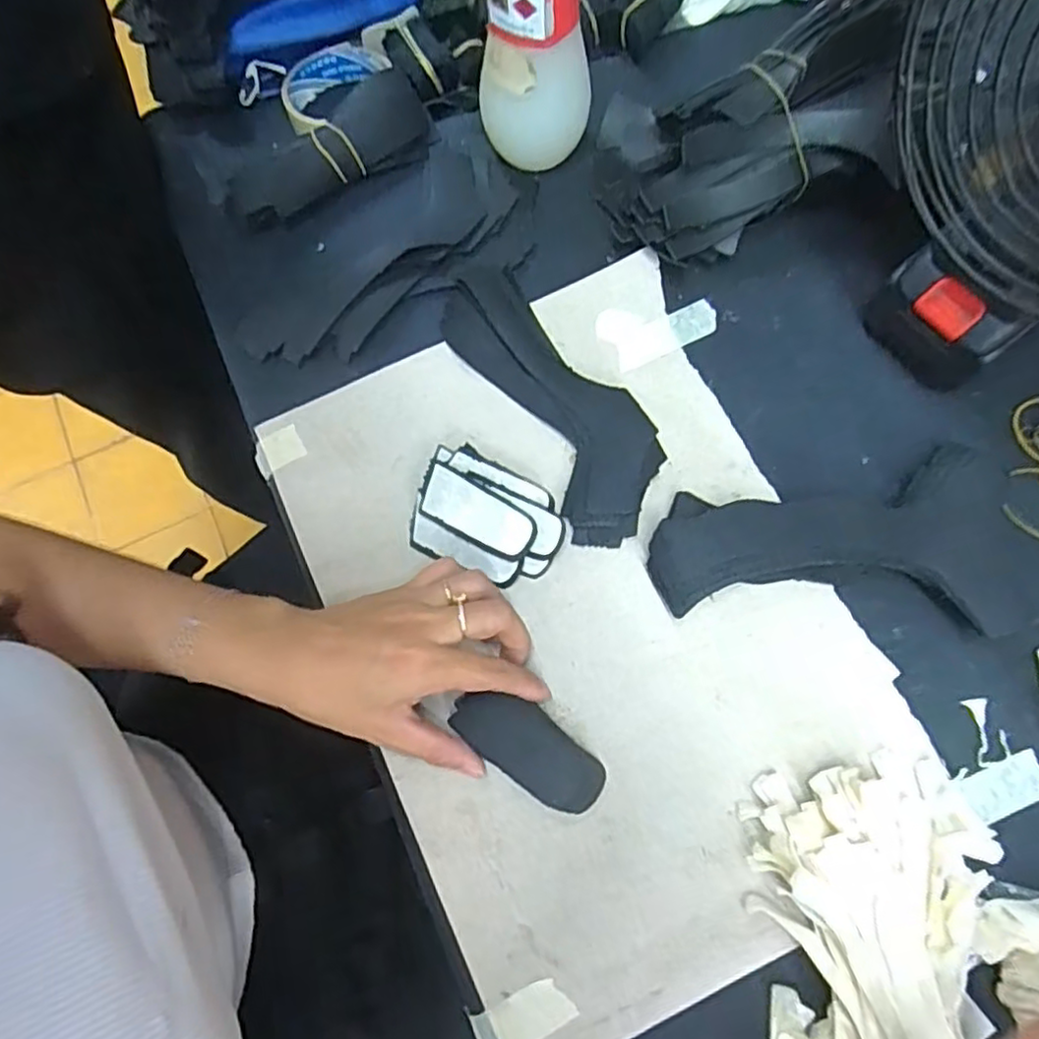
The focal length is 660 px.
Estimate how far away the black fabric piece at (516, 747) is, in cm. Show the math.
Endpoints: (460, 697), (597, 800)
Actual span: about 9.2 cm
Apparent span = sqrt((597 - 460)^2 + (800 - 697)^2) = 171 px
Distance from the camera = focal length * actual span / apparent span = 660 * 9.2 / 171 = 35.5 cm
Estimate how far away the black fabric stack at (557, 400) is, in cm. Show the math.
Endpoints: (469, 270), (636, 531)
Actual span: about 19.1 cm
Apparent span = sqrt((636 - 469)^2 + (531 - 270)^2) = 310 px
Distance from the camera = focal length * actual span / apparent span = 660 * 19.1 / 310 = 40.7 cm
